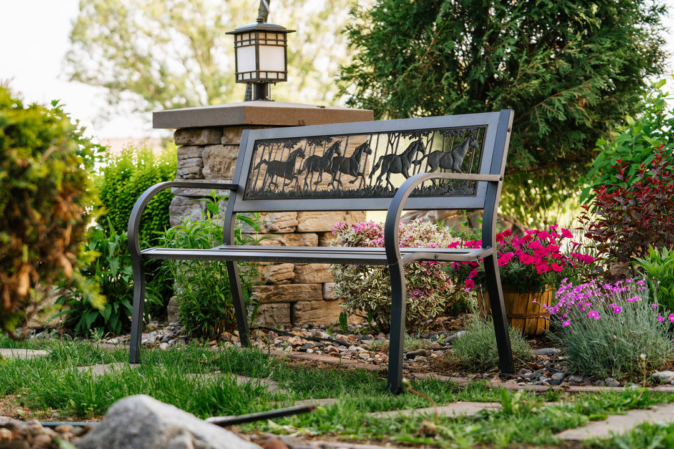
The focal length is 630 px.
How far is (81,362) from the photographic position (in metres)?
3.02

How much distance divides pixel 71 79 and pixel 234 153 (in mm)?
14756

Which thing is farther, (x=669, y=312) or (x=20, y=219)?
(x=669, y=312)

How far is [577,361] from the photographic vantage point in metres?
2.63

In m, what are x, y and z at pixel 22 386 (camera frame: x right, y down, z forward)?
(-1.25, 0.65, 2.53)

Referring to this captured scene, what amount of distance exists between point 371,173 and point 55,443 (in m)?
2.00

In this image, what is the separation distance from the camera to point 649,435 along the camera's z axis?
1.59 metres

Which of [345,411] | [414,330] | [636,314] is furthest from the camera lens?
[414,330]

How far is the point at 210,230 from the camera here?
12.9 ft

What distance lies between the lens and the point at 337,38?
17.3 metres

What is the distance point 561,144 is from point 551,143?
0.11 m

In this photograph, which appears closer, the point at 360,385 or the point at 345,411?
the point at 345,411

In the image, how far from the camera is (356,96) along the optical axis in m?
8.04

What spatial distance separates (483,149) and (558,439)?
1.52m

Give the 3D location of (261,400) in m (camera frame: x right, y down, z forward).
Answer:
(-0.25, 0.59, 2.12)

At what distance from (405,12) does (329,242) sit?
3.81m

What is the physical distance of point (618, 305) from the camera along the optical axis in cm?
274

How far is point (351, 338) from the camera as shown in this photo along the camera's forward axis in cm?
388

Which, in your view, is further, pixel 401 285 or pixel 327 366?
pixel 327 366

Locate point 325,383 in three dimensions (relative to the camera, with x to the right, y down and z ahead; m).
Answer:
(-0.04, 0.62, 2.47)

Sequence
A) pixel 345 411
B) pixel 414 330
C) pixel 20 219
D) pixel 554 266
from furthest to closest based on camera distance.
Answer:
1. pixel 414 330
2. pixel 554 266
3. pixel 345 411
4. pixel 20 219

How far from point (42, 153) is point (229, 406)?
0.94 meters

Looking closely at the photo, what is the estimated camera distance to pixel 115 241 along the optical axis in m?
4.38
